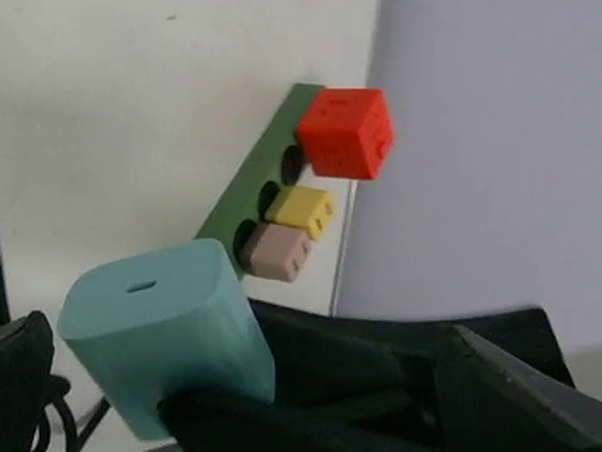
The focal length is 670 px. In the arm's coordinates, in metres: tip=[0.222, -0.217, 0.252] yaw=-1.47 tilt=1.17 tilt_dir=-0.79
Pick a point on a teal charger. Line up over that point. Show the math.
Teal charger: at (159, 324)
Where the gripper would land: (207, 328)
Error right in the picture ≈ -0.007 m
Error up in the picture ≈ 0.001 m
Picture right, in the arm's axes = (cos(yaw), sin(yaw)) = (cos(-1.47), sin(-1.47)) = (0.101, -0.995)
Picture up, in the arm's axes = (-sin(yaw), cos(yaw)) = (0.995, 0.101)
Move = error right · picture right + error up · picture up = -0.007 · (0.101, -0.995) + 0.001 · (0.995, 0.101) = (0.000, 0.007) m
Target = tip + move = (0.222, -0.217) + (0.000, 0.007) = (0.222, -0.210) m
Distance to move = √(0.000² + 0.007²) = 0.007 m
Already lined up (within 0.02 m)? 0.007 < 0.02, so yes
